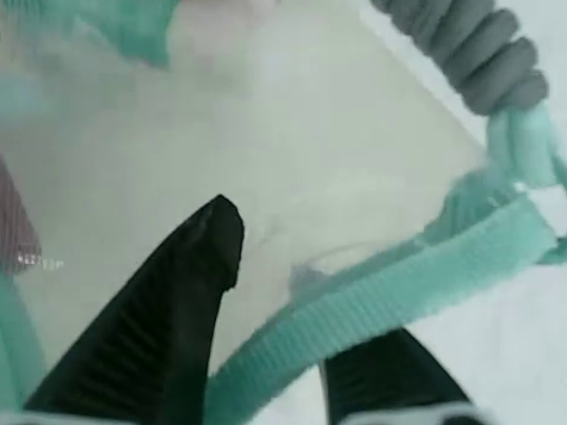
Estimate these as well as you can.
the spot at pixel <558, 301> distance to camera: 7.4 inches.
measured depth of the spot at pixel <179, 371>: 3.7 inches.
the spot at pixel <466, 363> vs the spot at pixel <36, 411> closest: The spot at pixel <36, 411>.
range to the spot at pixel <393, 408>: 3.3 inches.
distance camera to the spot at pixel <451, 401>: 3.3 inches.
